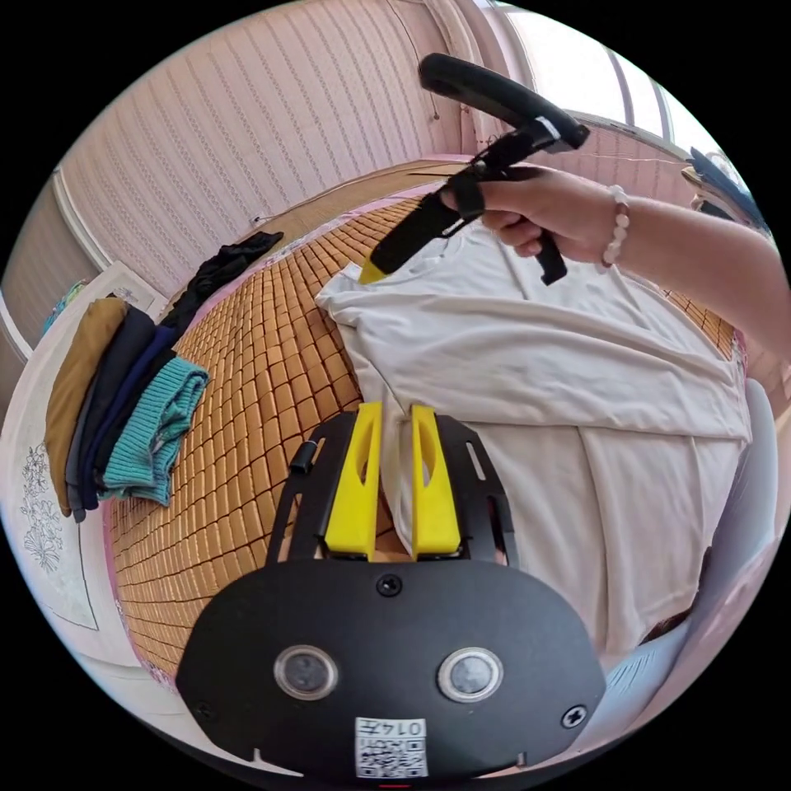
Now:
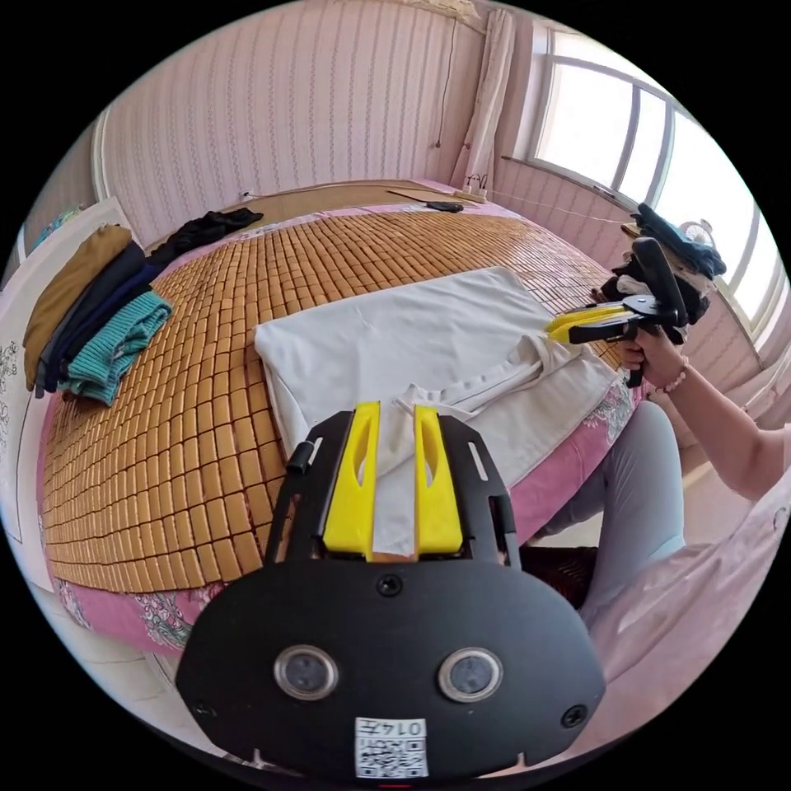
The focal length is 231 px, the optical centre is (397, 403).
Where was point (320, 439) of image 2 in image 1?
on the gripper
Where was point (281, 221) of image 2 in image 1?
[306, 234]
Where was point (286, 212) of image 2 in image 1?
[307, 224]
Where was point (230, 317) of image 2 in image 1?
[285, 375]
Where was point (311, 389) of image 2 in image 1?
hidden
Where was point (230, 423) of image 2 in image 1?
hidden
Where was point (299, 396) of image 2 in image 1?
hidden
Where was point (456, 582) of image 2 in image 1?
on the gripper
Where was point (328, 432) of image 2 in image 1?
on the gripper
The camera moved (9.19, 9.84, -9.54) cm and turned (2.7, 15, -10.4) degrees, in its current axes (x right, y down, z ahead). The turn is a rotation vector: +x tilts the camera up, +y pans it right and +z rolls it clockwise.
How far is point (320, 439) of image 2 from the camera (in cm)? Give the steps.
Match in image 1: it moves with the camera, so can't triangulate
Depth by eye ≈ 9.5 cm
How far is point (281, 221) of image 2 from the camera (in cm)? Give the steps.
Match in image 1: (306, 234)
Lens distortion: too large to triangulate
Depth by eye ≈ 68.3 cm
